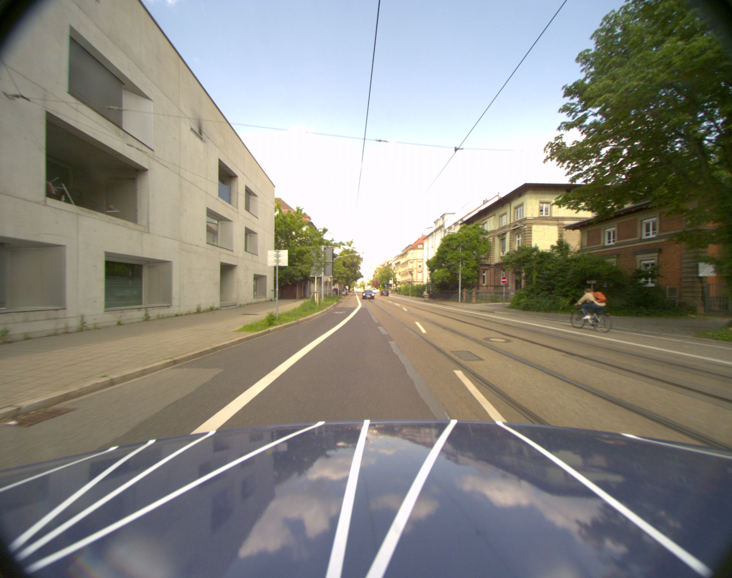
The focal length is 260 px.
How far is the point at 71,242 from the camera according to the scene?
7.97 meters

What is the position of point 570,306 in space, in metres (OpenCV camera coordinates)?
(13.71, 1.01, 17.34)

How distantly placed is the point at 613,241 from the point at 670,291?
6353 mm

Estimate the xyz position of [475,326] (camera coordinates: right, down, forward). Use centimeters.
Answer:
(474, 153, 1121)

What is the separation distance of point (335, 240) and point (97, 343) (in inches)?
1135

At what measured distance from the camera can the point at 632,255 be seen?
18408 mm

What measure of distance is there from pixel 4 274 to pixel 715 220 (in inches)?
844

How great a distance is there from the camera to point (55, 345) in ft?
22.8

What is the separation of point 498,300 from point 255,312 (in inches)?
981

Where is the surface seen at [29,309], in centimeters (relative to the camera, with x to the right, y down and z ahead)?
(-951, 49, 724)

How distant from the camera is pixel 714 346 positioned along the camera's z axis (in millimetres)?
8424

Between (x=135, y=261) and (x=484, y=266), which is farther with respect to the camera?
(x=484, y=266)

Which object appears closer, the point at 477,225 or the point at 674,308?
the point at 674,308

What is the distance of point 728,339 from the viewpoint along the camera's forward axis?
843 centimetres

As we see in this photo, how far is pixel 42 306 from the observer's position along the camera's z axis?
7.45 meters

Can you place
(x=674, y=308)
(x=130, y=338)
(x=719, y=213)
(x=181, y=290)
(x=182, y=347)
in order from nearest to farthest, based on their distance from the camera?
(x=182, y=347)
(x=130, y=338)
(x=719, y=213)
(x=181, y=290)
(x=674, y=308)

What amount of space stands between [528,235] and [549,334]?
23.0 metres

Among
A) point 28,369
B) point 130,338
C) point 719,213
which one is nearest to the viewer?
point 28,369

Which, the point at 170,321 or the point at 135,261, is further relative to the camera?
the point at 170,321

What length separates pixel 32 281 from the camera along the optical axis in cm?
728

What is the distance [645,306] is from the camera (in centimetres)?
1528

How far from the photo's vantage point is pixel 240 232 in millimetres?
19356

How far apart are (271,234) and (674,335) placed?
1113 inches
